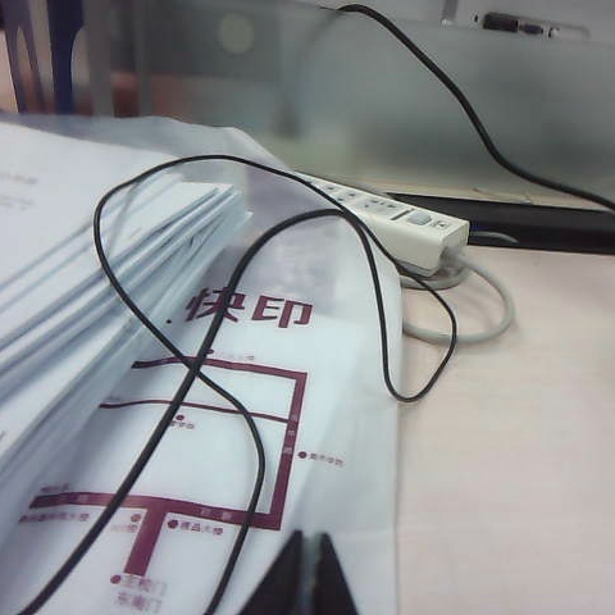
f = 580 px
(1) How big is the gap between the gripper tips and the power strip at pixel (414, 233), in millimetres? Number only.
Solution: 360
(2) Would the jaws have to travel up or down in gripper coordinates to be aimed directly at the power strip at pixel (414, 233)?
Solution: down
